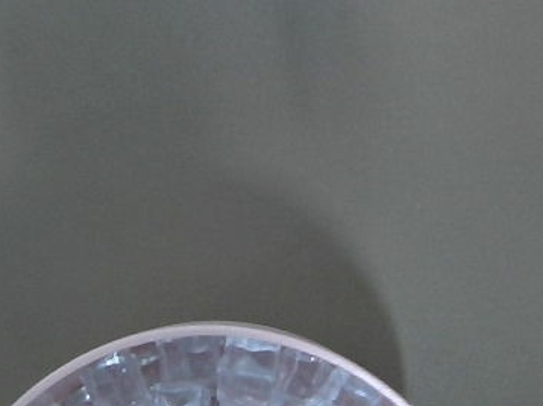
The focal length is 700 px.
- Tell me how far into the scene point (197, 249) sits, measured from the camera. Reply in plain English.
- In camera coordinates, point (197, 249) has a depth of 34.0 centimetres.
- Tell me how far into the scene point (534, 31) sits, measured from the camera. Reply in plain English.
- In camera coordinates, point (534, 31) has a depth of 33.1 centimetres.
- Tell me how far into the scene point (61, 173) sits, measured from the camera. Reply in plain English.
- In camera coordinates, point (61, 173) has a depth of 33.7 centimetres.
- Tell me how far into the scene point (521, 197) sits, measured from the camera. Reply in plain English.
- In camera coordinates, point (521, 197) has a depth of 33.8 centimetres.
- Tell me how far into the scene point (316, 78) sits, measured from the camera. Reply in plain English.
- In camera coordinates, point (316, 78) has a depth of 33.3 centimetres.
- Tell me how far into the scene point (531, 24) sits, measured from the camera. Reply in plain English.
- In camera coordinates, point (531, 24) has a depth of 33.1 centimetres.
